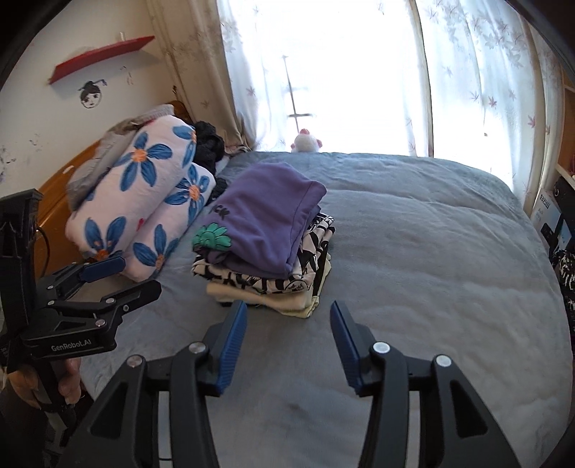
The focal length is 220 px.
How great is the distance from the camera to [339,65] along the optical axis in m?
0.81

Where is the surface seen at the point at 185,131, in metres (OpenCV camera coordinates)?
(-0.399, -0.450, 0.704)

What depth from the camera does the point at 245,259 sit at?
0.43m

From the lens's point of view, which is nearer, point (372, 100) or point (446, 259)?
point (446, 259)

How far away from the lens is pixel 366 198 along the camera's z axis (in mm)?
761

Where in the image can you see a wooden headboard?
(58,194)

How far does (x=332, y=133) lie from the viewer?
1129 millimetres

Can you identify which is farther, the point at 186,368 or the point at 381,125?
the point at 381,125

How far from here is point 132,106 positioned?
917mm

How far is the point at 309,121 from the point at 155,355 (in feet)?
4.34

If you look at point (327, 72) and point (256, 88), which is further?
point (256, 88)

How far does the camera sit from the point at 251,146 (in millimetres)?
1278

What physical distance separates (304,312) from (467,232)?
59.6 cm

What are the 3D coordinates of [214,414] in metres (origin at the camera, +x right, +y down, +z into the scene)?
(-0.162, 0.362, 0.356)

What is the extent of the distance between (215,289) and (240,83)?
3.687 ft

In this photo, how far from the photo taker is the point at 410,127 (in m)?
0.86

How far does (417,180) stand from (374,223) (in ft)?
1.21

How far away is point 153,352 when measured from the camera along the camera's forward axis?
482 mm
